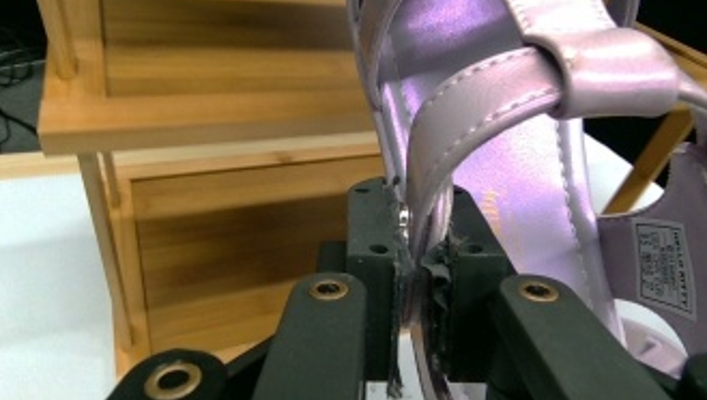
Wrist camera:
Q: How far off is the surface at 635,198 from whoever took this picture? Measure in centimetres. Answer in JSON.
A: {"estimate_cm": 44.9}
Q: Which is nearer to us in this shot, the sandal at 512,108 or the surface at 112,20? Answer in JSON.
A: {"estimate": "sandal at 512,108"}
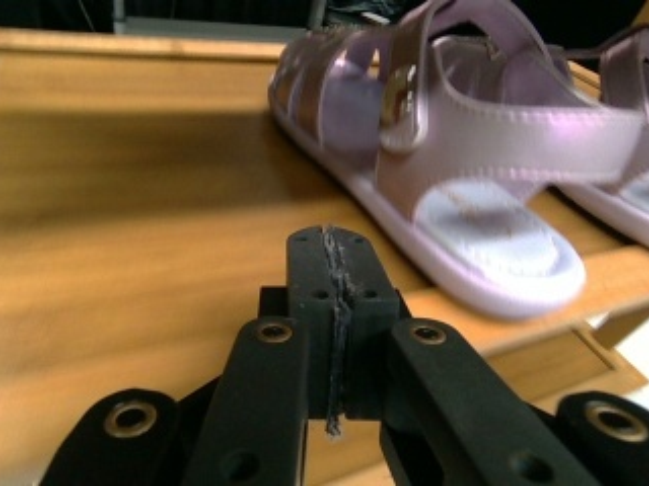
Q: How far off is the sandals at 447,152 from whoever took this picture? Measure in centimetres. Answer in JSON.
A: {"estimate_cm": 13.8}
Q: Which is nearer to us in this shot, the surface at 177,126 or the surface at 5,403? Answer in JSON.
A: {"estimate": "surface at 5,403"}
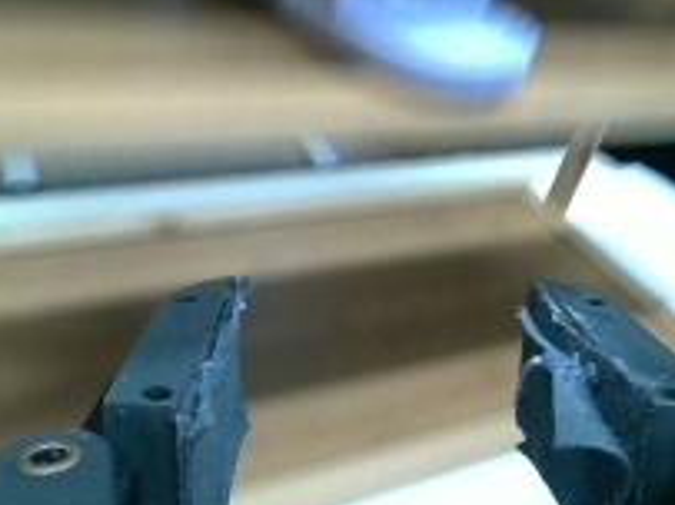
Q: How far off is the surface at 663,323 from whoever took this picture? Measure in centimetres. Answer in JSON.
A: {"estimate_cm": 47.1}
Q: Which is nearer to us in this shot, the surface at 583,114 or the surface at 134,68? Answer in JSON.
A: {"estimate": "surface at 134,68"}
